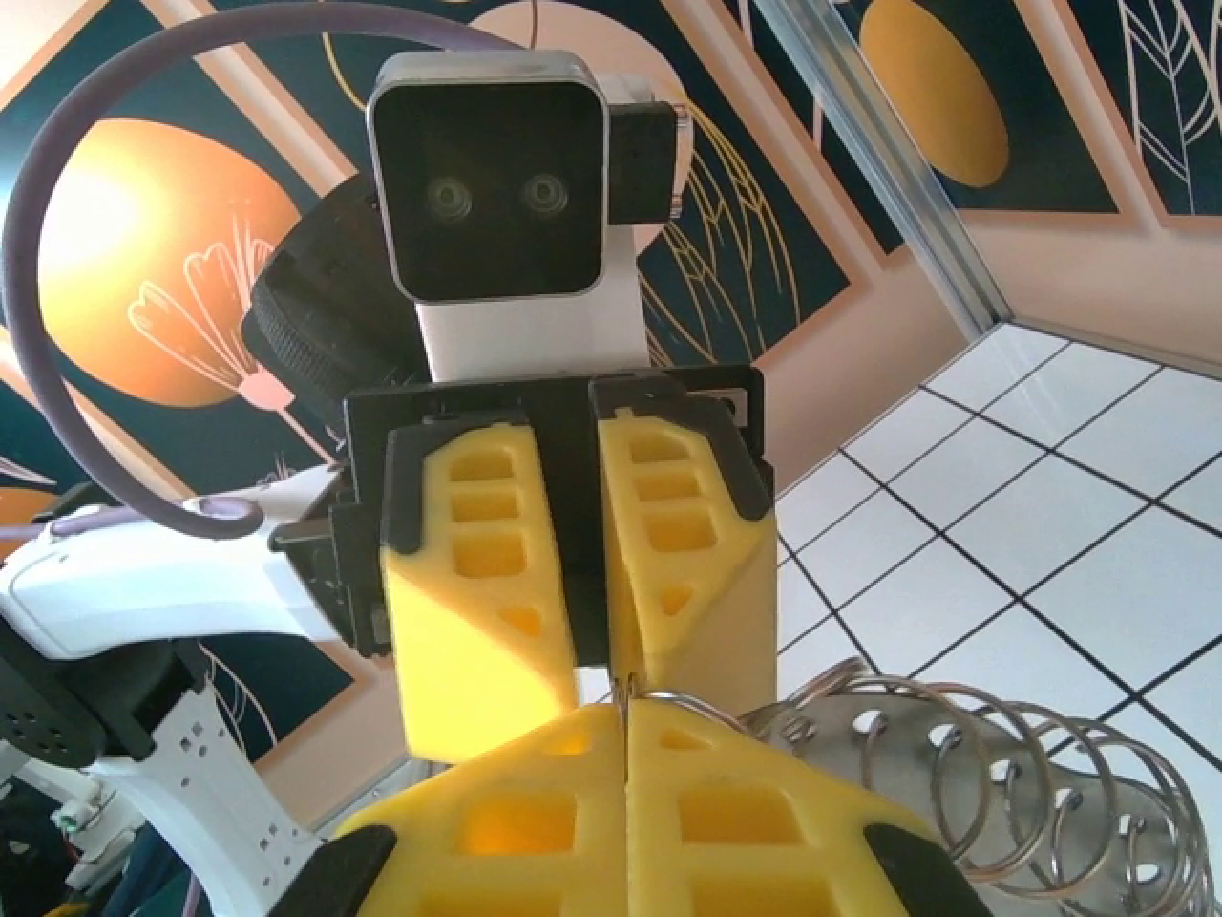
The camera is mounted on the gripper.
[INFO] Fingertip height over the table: 32.4cm.
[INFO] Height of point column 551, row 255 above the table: 36.8cm.
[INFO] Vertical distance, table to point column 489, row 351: 36.1cm.
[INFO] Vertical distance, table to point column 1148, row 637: 0.0cm.
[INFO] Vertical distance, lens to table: 37.9cm.
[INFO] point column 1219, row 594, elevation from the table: 0.0cm.
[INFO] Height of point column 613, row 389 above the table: 34.1cm.
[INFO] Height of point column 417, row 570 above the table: 35.1cm.
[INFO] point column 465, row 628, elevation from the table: 34.3cm.
